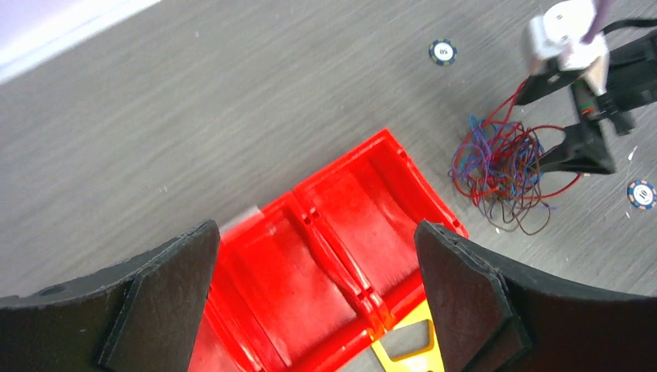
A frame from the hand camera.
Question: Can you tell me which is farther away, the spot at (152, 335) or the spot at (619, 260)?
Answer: spot at (619, 260)

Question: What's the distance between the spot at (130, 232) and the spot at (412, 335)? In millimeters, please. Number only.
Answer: 349

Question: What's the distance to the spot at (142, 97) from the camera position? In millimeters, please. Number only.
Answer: 418

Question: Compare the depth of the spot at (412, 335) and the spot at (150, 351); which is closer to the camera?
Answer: spot at (150, 351)

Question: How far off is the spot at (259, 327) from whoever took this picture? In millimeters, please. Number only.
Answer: 373

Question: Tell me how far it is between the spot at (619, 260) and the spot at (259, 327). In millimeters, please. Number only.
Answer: 463

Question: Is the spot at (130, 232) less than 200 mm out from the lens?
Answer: no

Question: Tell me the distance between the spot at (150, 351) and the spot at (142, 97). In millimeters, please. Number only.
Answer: 410

